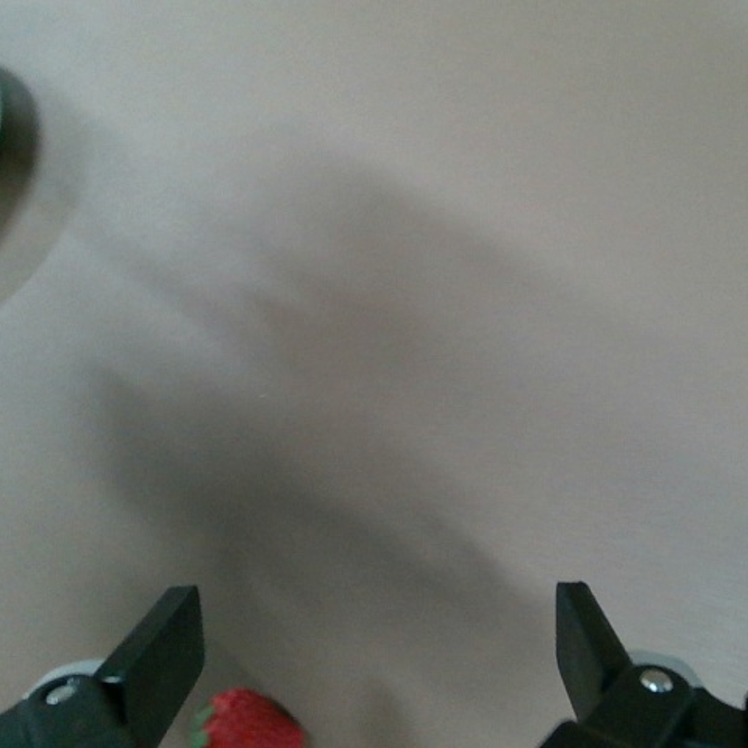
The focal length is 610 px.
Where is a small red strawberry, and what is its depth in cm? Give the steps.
Location: (240, 717)
Edges: (197, 718), (292, 718)
Apparent size = 292 − 197 = 95 px
Physical size ≈ 3.3 cm
Depth = focal length × physical size / apparent size = 610 × 3.3 / 95 = 21.2 cm
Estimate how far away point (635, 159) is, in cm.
26.5
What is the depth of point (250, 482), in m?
0.248
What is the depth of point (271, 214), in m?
0.292
